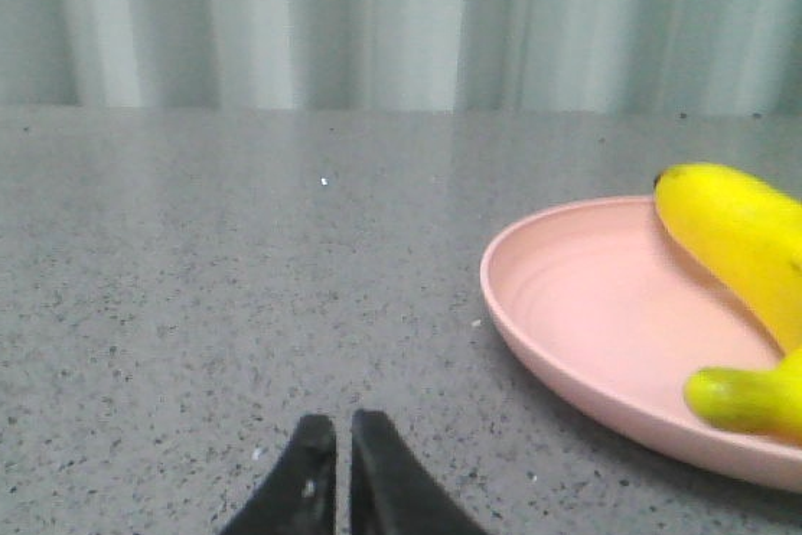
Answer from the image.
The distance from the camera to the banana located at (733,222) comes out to 29cm.
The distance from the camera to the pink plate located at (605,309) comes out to 31cm.
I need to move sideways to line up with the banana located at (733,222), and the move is 16cm right.
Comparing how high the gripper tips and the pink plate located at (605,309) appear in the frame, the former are lower.
